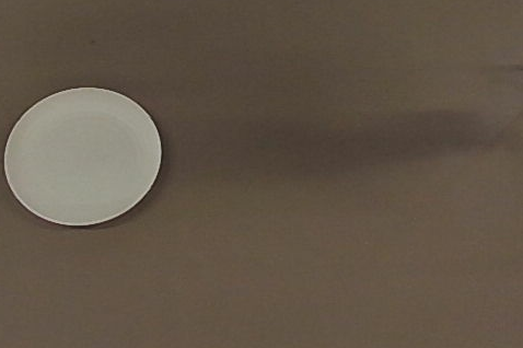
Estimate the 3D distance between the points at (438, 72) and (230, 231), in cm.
44.9
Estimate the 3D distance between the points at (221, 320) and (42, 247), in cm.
26.0
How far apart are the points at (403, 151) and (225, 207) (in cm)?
28.7
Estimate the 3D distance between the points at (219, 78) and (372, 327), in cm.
43.5
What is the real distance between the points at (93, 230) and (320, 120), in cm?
38.5
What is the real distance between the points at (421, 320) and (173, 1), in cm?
63.8
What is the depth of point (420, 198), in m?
0.966
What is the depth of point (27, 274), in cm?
89.6
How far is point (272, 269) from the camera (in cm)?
90.4
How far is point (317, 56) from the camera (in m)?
1.116
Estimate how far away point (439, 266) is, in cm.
90.8
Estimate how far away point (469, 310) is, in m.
0.874
